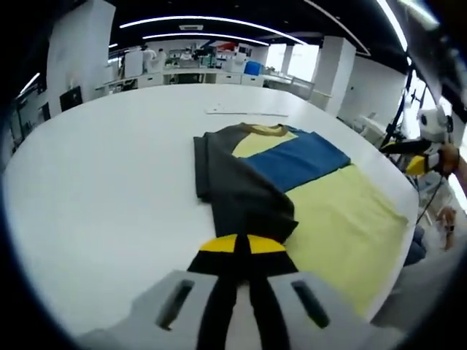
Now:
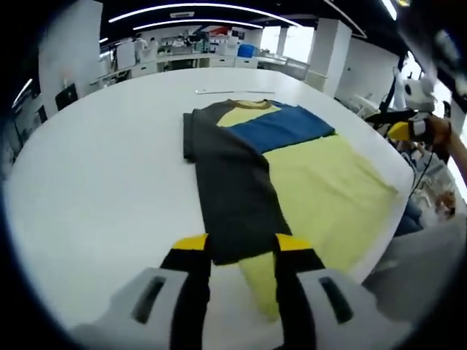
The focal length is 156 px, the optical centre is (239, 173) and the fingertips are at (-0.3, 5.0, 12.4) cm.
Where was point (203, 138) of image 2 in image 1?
[220, 173]
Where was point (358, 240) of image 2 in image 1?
[374, 277]
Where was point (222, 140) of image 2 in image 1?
[241, 176]
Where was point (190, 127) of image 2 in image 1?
[205, 156]
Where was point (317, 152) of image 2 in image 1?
[335, 186]
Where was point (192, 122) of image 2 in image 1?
[206, 150]
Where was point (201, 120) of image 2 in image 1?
[216, 149]
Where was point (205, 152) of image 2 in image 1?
[223, 190]
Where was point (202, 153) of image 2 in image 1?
[220, 192]
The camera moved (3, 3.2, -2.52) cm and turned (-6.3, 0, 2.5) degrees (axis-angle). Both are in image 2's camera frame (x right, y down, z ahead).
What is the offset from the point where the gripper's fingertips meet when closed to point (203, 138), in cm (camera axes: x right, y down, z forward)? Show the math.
Match in image 1: (220, 173)
Lens distortion: small
With the camera's turn undone = (220, 173) rotated by (6.3, 0, -2.5) degrees = (220, 157)
Shift in y = 157 - 138 = 19 px
Pixels from centre = 157 - 173 = -16 px
Depth = (focal length * move down - pixels from centre * move ahead) / shift = (156 * 3.2 - (-16) * (-2.52)) / 19 = (499.2 - 40.32) / 19 = 458.88 / 19 = 24.2 cm
Right of the camera ~ -5.9 cm
Down from the camera ~ -5.6 cm
Offset = (right, down, depth) - fingertips = (-5.9, -5.6, 24.2) - (-0.3, 5.0, 12.4) = (-5.6, -10.6, 11.8) cm
Between the fingers? no
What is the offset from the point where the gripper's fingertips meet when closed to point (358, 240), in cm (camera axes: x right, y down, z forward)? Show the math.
Match in image 1: (374, 277)
Lens distortion: too large to triangulate
Depth ~ 15.2 cm
Right of the camera ~ 16.3 cm
Down from the camera ~ 9.3 cm
Offset = (right, down, depth) - fingertips = (16.3, 9.3, 15.2) - (-0.3, 5.0, 12.4) = (16.6, 4.3, 2.8) cm
Between the fingers? no
